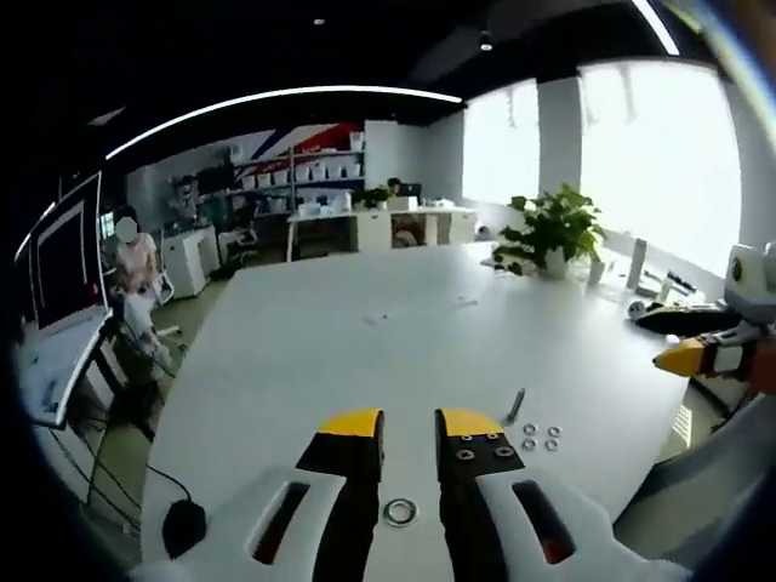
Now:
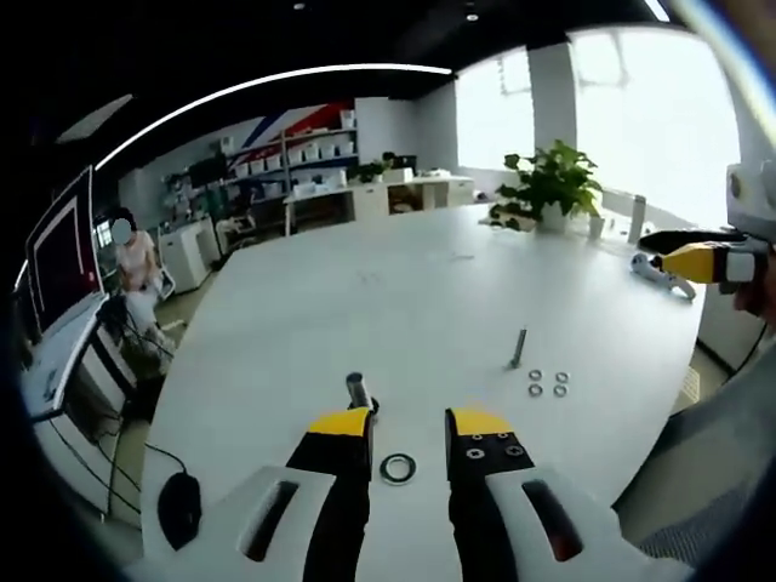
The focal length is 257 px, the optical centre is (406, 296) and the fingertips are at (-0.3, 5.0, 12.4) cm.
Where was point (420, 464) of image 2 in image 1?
[419, 507]
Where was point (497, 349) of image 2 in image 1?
[495, 404]
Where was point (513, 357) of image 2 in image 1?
[510, 412]
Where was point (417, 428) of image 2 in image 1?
[417, 473]
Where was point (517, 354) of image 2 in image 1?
[513, 411]
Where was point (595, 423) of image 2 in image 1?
[582, 474]
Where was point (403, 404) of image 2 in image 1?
[405, 452]
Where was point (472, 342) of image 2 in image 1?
[472, 395]
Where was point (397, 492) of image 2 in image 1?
[398, 533]
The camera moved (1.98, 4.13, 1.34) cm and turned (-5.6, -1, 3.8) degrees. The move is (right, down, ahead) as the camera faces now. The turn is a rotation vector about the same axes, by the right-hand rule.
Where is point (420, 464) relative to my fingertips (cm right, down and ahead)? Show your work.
Same point in image 1: (419, 507)
Lens distortion: too large to triangulate
Estimated depth ≈ 21.1 cm
Right of the camera ≈ 1.3 cm
Down from the camera ≈ 16.2 cm
Offset = (right, down, depth) - fingertips = (1.3, 16.2, 21.1) - (-0.3, 5.0, 12.4) = (1.6, 11.2, 8.7) cm
Would the fingertips close on that exact spot? no
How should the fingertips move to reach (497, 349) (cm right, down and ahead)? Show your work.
Same point in image 1: (495, 404)
Lens distortion: too large to triangulate
Estimated depth ≈ 34.4 cm
Right of the camera ≈ 13.0 cm
Down from the camera ≈ 7.5 cm
Offset = (right, down, depth) - fingertips = (13.0, 7.5, 34.4) - (-0.3, 5.0, 12.4) = (13.3, 2.5, 22.0) cm
Would the fingertips close on that exact spot? no
